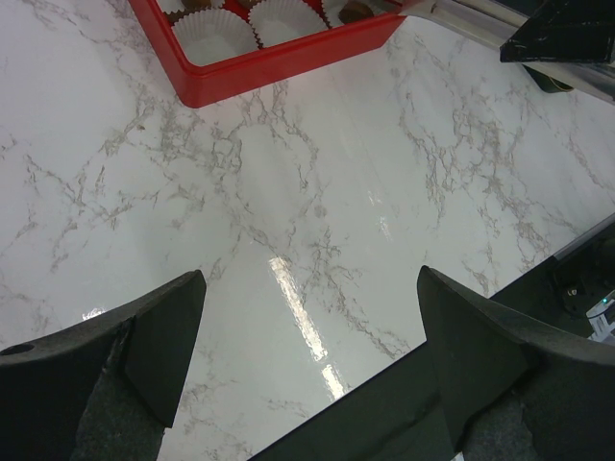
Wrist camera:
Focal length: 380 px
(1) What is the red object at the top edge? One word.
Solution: Box
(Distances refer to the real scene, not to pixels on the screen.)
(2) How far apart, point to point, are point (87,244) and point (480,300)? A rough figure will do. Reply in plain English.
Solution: Close to 295 mm.
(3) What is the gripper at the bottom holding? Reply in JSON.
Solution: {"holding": null}
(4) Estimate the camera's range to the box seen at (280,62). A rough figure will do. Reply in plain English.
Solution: It's 338 mm away.
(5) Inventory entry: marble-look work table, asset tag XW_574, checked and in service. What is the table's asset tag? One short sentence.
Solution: The asset tag is XW_574.
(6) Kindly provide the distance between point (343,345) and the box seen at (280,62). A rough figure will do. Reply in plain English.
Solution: 268 mm
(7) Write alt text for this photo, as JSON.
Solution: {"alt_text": "Two dark gripper fingers over a white marble-patterned surface, with a red box of white paper cups at the top."}
